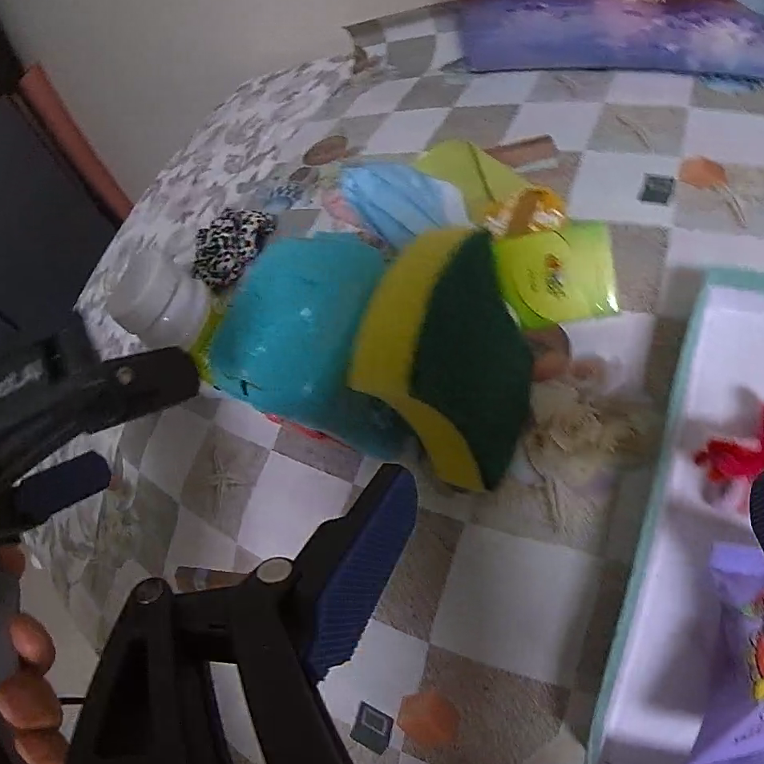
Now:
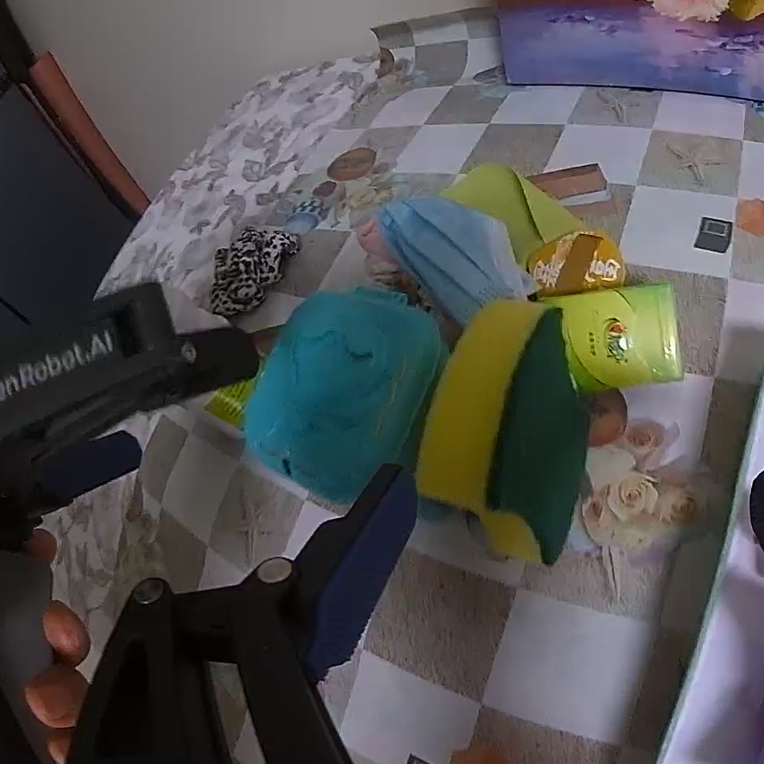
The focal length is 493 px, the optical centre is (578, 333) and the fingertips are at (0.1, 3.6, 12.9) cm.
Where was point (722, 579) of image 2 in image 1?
[664, 505]
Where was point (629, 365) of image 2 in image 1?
[568, 300]
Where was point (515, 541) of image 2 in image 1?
[459, 471]
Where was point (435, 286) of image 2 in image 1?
[393, 239]
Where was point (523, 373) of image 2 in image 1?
[451, 288]
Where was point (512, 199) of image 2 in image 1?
[468, 168]
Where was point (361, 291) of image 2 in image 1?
[318, 234]
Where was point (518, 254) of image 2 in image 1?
[470, 213]
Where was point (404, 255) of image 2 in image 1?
[366, 214]
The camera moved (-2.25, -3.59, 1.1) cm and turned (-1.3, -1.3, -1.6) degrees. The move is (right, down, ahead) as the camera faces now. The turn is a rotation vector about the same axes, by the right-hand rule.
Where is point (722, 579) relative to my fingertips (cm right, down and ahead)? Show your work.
In image 1: (664, 505)
Lens distortion: too large to triangulate
Estimated depth ≈ 18.9 cm
Right of the camera ≈ 6.3 cm
Down from the camera ≈ 10.7 cm
Offset = (right, down, depth) - fingertips = (6.3, 10.7, 18.9) - (0.1, 3.6, 12.9) = (6.2, 7.1, 6.0) cm
Between the fingers? no
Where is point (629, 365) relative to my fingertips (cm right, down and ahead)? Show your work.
In image 1: (568, 300)
Lens distortion: small
With the camera's turn undone = (568, 300) rotated by (1.3, 1.3, 1.6) degrees = (580, 289)
Disparity in y = 289 - 365 = -76 px
Pixels from centre = 289 - 333 = -44 px
Depth = (focal length × move down - pixels from centre × move ahead) / disparity = (493 × (-3.59) - (-44) × 1.1) / (-76) = (-1769.87 - (-48.4)) / (-76) = -1721.47 / (-76) = 22.7 cm
Right of the camera = (x - centre x) × depth / focal length = (629 - 578) × 22.7 / 493 = 2.3 cm
Down from the camera = (y - centre y) × depth / focal length = (365 - 333) × 22.7 / 493 = 1.5 cm
Offset = (right, down, depth) - fingertips = (2.3, 1.5, 22.7) - (0.1, 3.6, 12.9) = (2.2, -2.1, 9.8) cm
Between the fingers? no
